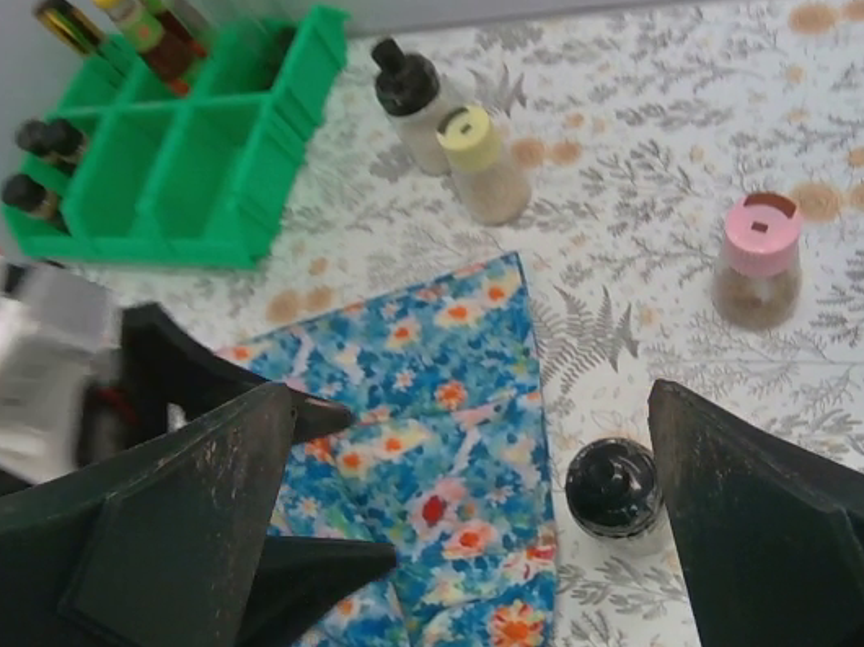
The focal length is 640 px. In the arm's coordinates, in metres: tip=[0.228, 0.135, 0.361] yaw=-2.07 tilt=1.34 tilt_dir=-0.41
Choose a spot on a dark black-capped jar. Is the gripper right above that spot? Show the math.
Dark black-capped jar: at (613, 494)
Spot straight below the gripper: (617, 530)
Error right in the image: about 0.001 m
Error up in the image: about 0.017 m
Image right, in the arm's axes = (cos(yaw), sin(yaw)) = (cos(-2.07), sin(-2.07)) = (-0.479, -0.878)
Image up, in the arm's axes = (-sin(yaw), cos(yaw)) = (0.878, -0.479)
Move = error right * image right + error up * image up = 0.001 * (-0.479, -0.878) + 0.017 * (0.878, -0.479) = (0.014, -0.009) m
Target = tip + move = (0.228, 0.135) + (0.014, -0.009) = (0.242, 0.126) m
Distance to move = sqrt(0.014^2 + (-0.009)^2) = 0.017 m
Lined up (within 0.02 m)? 0.017 < 0.02, so yes
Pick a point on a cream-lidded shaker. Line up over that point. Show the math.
Cream-lidded shaker: at (494, 189)
Spot straight below the gripper: (617, 530)
Error right in the image: about -0.089 m
Error up in the image: about 0.299 m
Image right, in the arm's axes = (cos(yaw), sin(yaw)) = (cos(-2.07), sin(-2.07)) = (-0.479, -0.878)
Image up, in the arm's axes = (-sin(yaw), cos(yaw)) = (0.878, -0.479)
Move = error right * image right + error up * image up = -0.089 * (-0.479, -0.878) + 0.299 * (0.878, -0.479) = (0.305, -0.065) m
Target = tip + move = (0.228, 0.135) + (0.305, -0.065) = (0.533, 0.070) m
Distance to move = sqrt(0.305^2 + (-0.065)^2) = 0.312 m
Lined up already (within 0.02 m)? 0.312 >= 0.02, so no
